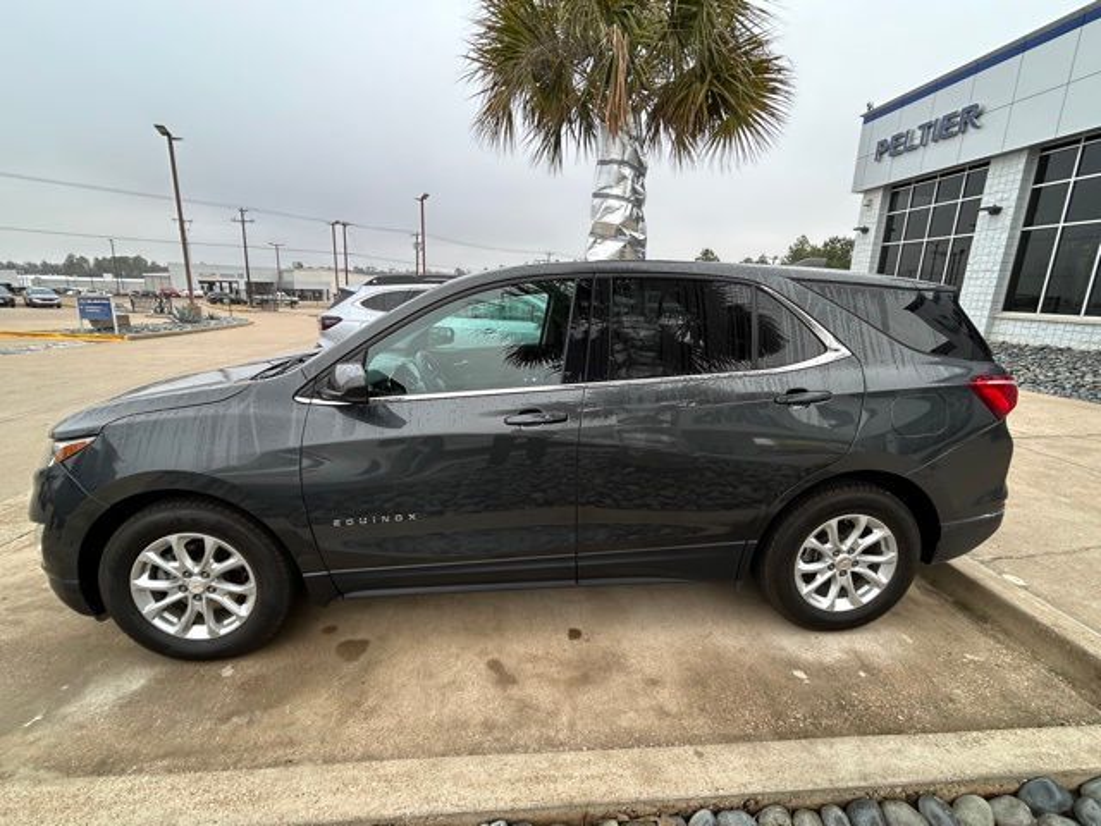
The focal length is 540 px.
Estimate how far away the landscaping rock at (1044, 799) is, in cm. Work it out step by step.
Edge pixels: (1016, 795), (1072, 795)
Physical span ≈ 17.9 cm
Span in pixels = 1072 - 1016 = 56 px
Depth = focal length · physical span / span in pixels = 540 · 17.9 / 56 = 172.6 cm
